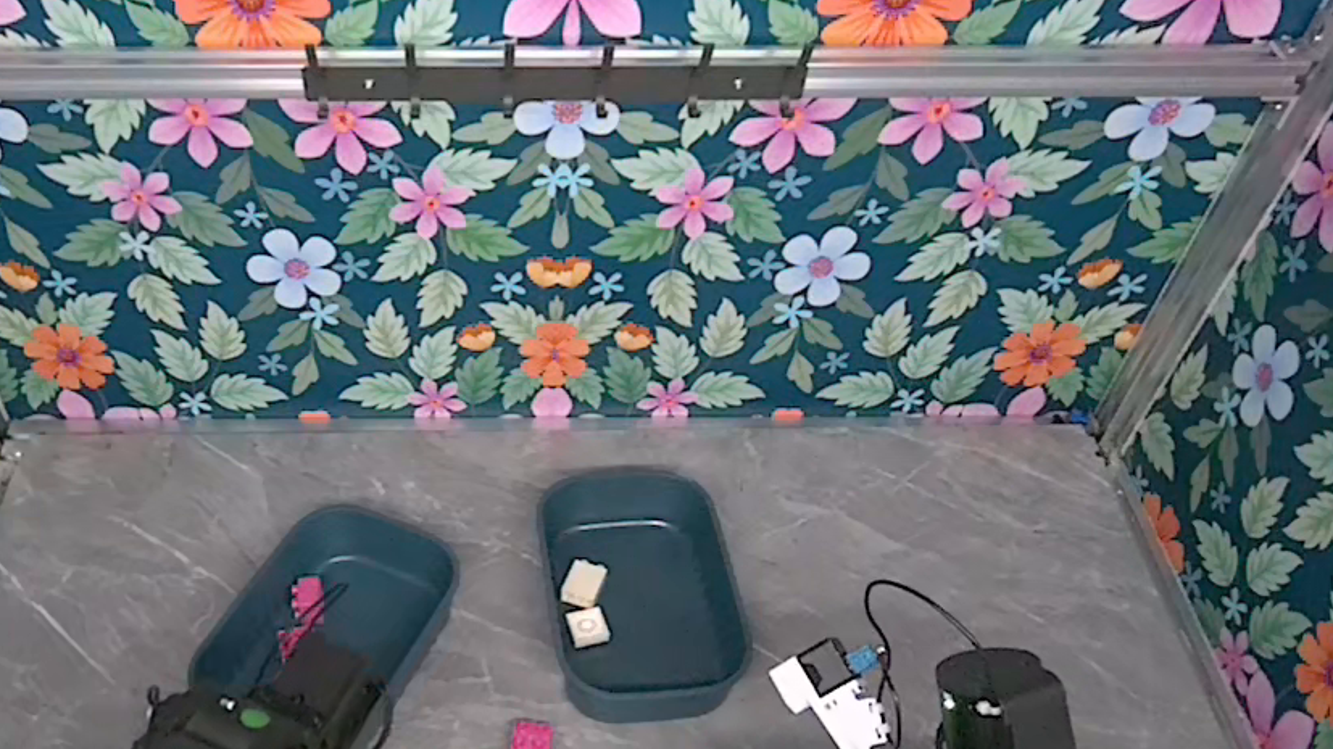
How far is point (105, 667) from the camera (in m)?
1.038
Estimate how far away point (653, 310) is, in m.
1.155
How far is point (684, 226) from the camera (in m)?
1.085
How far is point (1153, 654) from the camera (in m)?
1.047
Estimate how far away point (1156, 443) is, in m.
1.198
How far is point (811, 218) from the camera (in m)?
1.071
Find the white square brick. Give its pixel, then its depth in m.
(584, 579), 1.080 m
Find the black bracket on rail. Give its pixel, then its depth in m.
(408, 81), 0.934 m
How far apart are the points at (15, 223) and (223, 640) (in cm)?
43.6
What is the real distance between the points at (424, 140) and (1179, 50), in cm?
61.4
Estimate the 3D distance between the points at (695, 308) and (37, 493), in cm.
67.4
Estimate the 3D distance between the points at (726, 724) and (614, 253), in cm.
44.8
